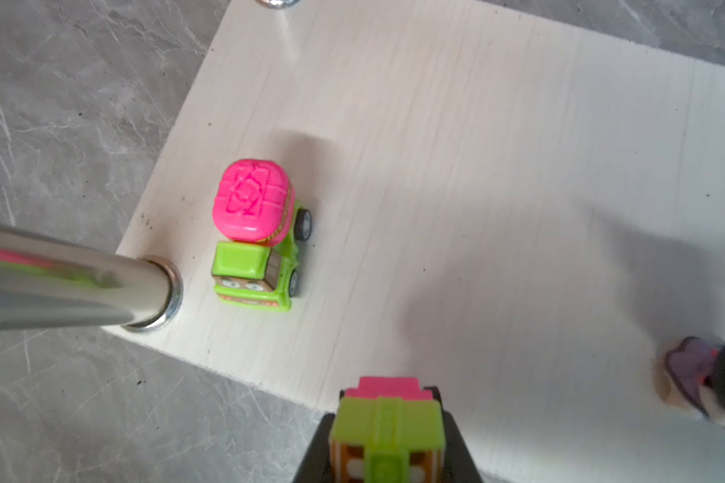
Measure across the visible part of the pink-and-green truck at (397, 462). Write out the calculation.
Actual size ≈ 2.4 cm
Opposite edges: (330, 462), (442, 462)
Apparent size = 442 − 330 = 112 px
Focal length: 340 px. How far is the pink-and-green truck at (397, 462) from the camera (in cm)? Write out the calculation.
Depth = focal length × actual size / apparent size = 340 × 2.4 / 112 = 7.3 cm
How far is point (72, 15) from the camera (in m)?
0.252
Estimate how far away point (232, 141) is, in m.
0.160
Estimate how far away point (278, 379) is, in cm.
13.9
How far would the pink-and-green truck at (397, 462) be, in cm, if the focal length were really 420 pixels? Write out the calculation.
Depth = focal length × actual size / apparent size = 420 × 2.4 / 112 = 9.0 cm
